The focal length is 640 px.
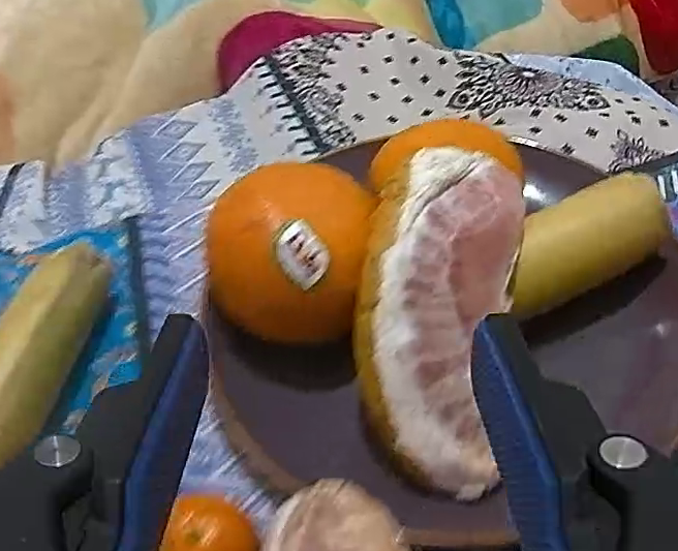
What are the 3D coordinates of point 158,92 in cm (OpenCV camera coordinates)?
(-12.7, -12.5, 42.0)

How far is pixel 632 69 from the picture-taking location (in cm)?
53.5

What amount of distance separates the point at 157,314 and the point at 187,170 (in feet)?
0.556

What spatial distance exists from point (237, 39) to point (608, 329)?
31.4 centimetres

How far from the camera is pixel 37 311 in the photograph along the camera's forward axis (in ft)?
0.736

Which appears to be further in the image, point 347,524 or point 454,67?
point 454,67

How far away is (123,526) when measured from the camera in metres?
0.070

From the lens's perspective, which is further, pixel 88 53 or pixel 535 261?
pixel 88 53

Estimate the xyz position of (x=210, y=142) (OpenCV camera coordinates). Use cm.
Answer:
(-8.6, -8.8, 41.2)

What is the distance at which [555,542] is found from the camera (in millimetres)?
72

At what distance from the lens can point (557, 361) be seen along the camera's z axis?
23.2cm

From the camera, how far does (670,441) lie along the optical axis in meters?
0.185

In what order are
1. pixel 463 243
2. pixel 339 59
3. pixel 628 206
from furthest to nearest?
pixel 339 59 → pixel 628 206 → pixel 463 243

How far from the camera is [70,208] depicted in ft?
1.320

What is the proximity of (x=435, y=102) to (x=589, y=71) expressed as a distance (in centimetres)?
20.7

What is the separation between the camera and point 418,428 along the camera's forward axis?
0.185 m

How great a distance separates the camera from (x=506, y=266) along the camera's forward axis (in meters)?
0.207

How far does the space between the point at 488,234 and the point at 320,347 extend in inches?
3.01

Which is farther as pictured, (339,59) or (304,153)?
(339,59)

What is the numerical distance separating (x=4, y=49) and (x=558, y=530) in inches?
20.26

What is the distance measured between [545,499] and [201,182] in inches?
13.85

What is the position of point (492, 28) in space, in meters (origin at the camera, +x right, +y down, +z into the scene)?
(0.136, -0.213, 0.515)

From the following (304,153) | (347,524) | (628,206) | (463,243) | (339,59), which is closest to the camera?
(347,524)
